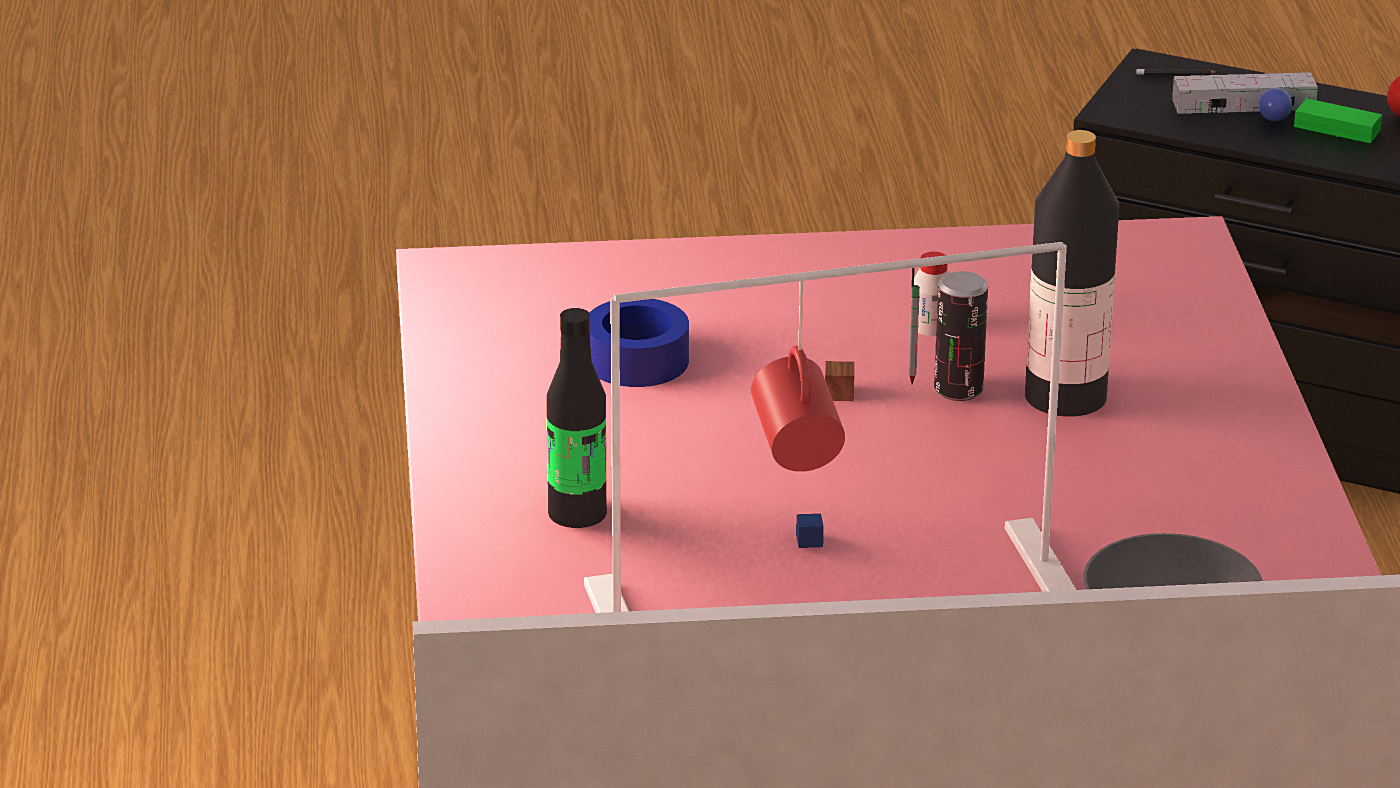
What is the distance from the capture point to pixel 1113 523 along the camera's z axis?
13.326 feet

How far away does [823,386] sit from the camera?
3.817 meters

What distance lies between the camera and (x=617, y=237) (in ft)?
20.703

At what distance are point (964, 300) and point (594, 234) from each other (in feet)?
7.103

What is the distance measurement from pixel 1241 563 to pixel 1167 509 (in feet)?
0.669

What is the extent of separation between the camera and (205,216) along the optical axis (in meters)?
6.365

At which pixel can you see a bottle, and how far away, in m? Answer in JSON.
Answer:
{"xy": [576, 430], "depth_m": 3.991}

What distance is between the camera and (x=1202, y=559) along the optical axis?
3.923m

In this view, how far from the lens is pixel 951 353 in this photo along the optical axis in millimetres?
4241

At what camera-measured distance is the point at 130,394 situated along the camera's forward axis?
587.9cm

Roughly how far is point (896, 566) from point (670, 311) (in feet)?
1.622

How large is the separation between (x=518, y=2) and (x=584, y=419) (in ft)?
10.419

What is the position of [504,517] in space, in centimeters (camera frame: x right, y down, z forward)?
(-19.9, 12.6, 406.6)

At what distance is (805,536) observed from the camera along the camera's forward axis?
4.012 m

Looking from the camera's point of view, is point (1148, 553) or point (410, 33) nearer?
point (1148, 553)

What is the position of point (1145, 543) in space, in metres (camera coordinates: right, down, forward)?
(0.439, 0.147, 3.927)

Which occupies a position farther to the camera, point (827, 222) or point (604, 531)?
point (827, 222)

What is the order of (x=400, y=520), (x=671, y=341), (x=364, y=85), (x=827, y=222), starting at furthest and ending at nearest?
1. (x=364, y=85)
2. (x=827, y=222)
3. (x=400, y=520)
4. (x=671, y=341)
